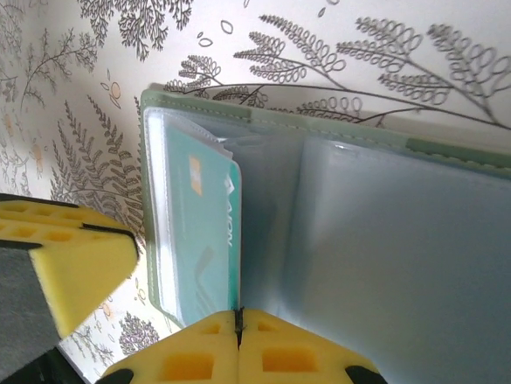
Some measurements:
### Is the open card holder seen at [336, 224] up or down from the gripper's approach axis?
Up.

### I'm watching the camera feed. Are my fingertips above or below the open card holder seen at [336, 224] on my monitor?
Below.

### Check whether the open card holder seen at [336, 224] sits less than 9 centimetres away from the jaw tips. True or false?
True.

